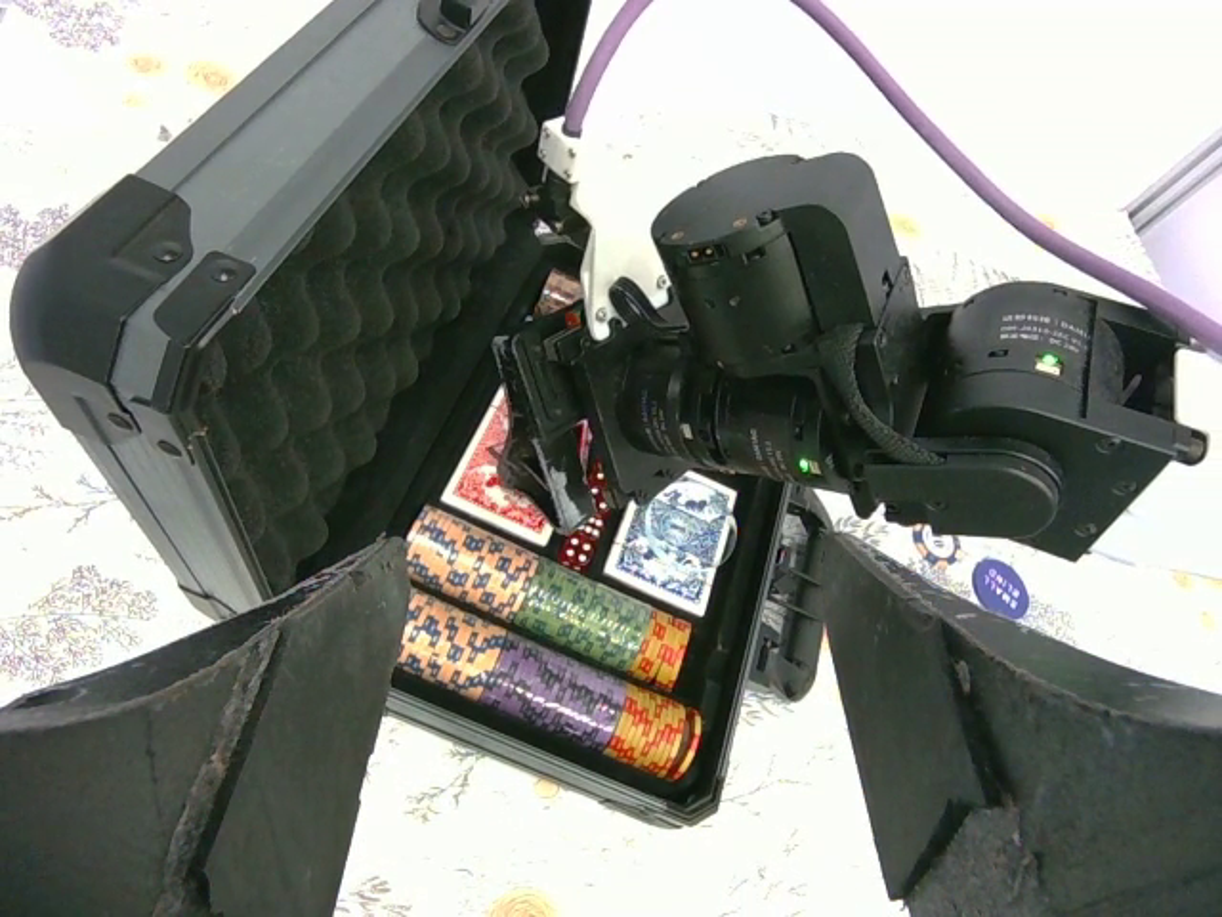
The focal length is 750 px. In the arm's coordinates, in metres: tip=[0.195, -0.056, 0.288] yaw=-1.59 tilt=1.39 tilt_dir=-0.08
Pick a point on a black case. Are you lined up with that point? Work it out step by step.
Black case: pixel (256, 329)
Going straight down, the gripper lands at: (444, 758)
Offset right in the picture ≈ -0.088 m
Offset up in the picture ≈ 0.079 m
Picture right, in the arm's axes = (cos(yaw), sin(yaw)) = (cos(-1.59), sin(-1.59)) = (-0.019, -1.000)
Picture up, in the arm's axes = (-sin(yaw), cos(yaw)) = (1.000, -0.019)
Move = offset right * picture right + offset up * picture up = -0.088 * (-0.019, -1.000) + 0.079 * (1.000, -0.019) = (0.081, 0.086) m
Goal = tip + move = (0.195, -0.056) + (0.081, 0.086) = (0.276, 0.030) m
Distance to move = sqrt(0.081^2 + 0.086^2) = 0.118 m
Lined up (within 0.02 m)? 0.118 >= 0.02, so no
